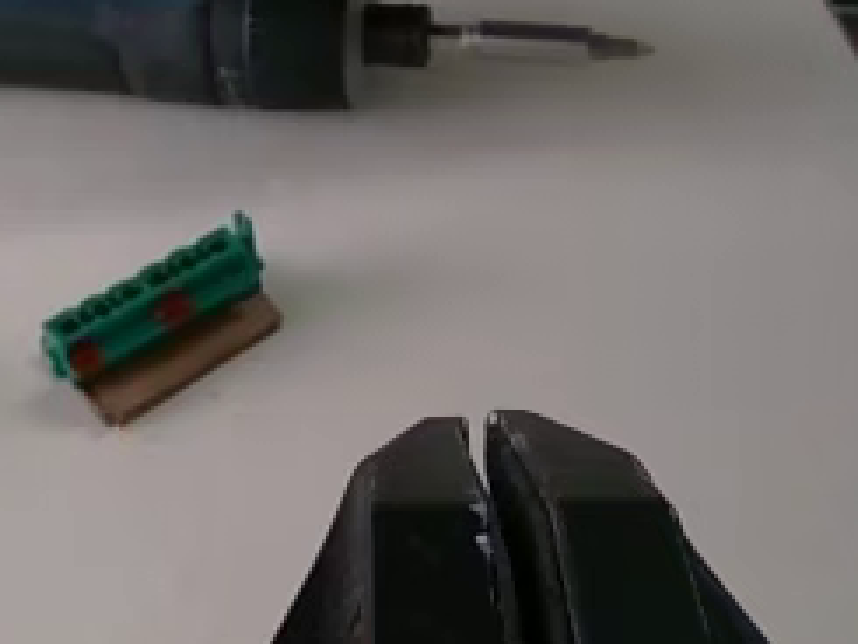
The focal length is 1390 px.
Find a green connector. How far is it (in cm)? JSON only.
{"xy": [215, 271], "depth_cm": 27.7}
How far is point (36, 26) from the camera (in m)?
0.32
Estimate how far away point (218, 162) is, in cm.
32.1
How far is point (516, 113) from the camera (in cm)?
32.3
